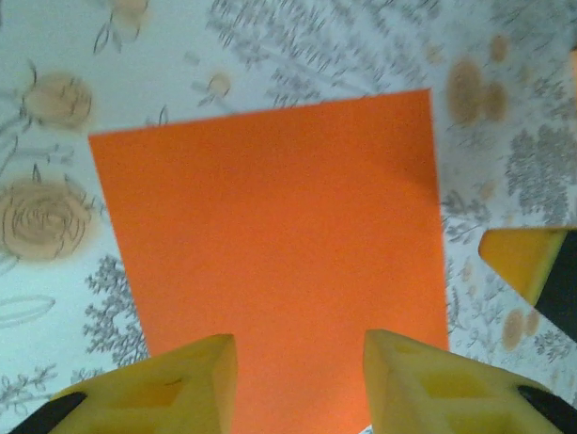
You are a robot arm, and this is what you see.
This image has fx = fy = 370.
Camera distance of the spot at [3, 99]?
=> ~4.5in
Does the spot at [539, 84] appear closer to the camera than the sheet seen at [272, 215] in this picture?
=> No
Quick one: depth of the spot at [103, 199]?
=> ~5.2in
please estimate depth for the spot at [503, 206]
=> ~11.6in
